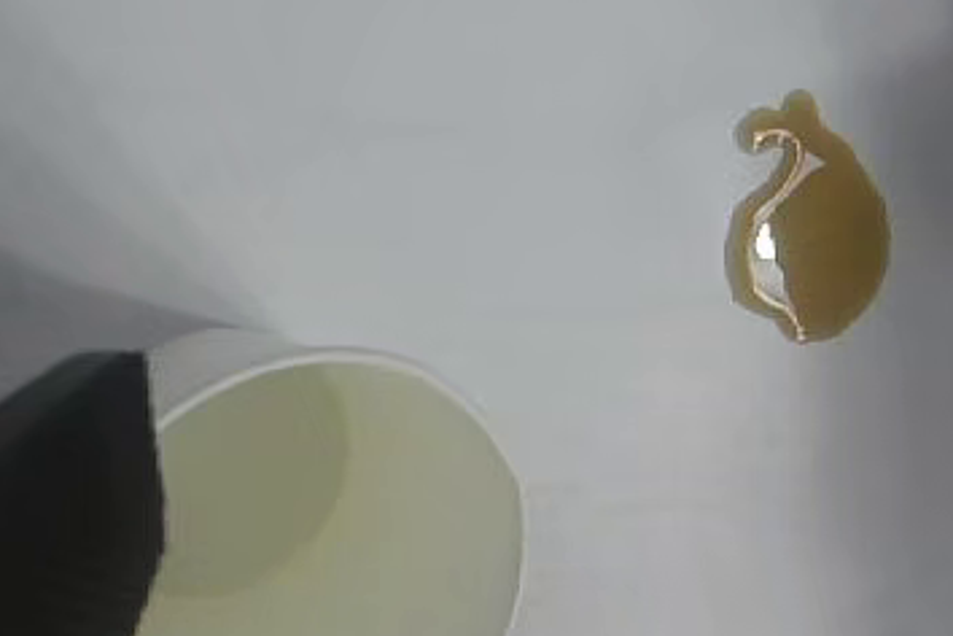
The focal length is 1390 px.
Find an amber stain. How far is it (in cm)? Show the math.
Pixel: (808, 241)
Edges: (807, 92), (807, 340)
Apparent span = 340 - 92 = 248 px
Physical span ≈ 5.9 cm
Distance = focal length × physical span / apparent span = 1390 × 5.9 / 248 = 33.1 cm
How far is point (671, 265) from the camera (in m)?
0.315
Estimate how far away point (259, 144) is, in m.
0.272
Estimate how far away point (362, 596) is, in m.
0.243
